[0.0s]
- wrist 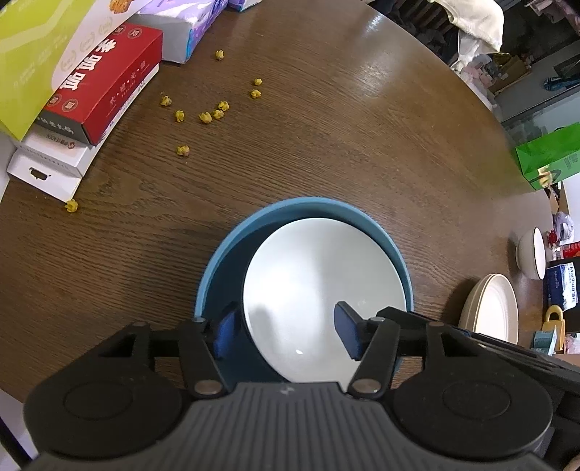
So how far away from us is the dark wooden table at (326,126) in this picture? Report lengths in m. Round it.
0.29
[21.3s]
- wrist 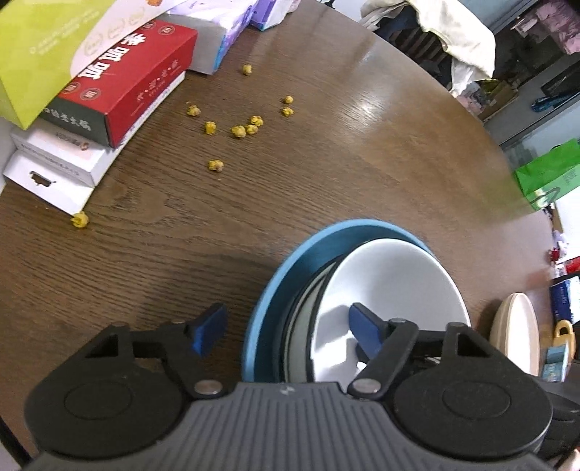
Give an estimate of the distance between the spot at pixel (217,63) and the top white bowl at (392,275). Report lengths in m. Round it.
0.24
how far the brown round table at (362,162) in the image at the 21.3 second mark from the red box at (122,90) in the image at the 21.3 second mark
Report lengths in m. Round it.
0.24
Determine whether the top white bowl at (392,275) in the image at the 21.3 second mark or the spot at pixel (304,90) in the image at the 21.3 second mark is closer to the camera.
top white bowl at (392,275) in the image at the 21.3 second mark
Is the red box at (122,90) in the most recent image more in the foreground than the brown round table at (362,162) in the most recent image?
Yes
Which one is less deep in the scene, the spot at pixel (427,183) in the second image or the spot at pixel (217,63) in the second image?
spot at pixel (217,63) in the second image
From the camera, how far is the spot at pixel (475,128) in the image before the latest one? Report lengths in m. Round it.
0.48
